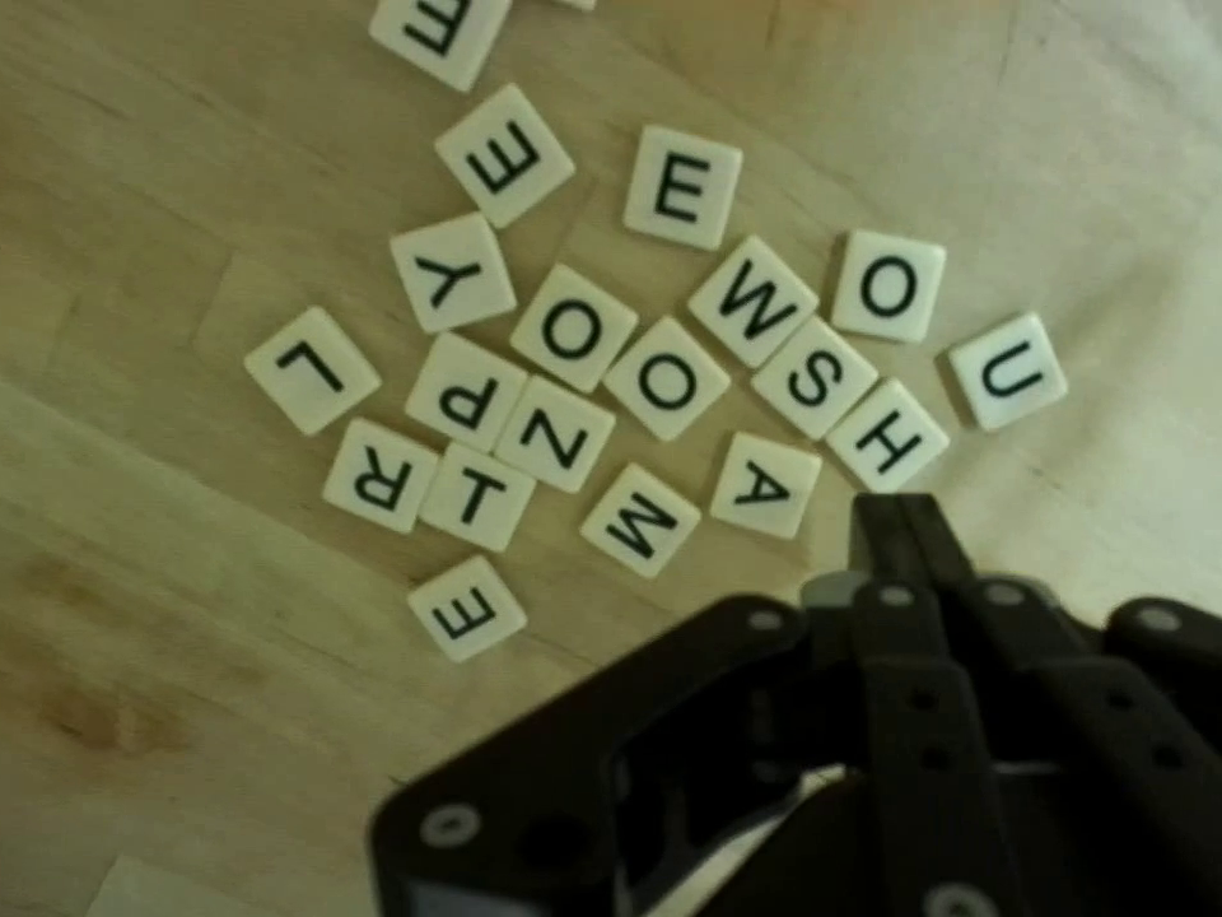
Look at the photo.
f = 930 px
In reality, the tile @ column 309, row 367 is 1.9 cm wide.
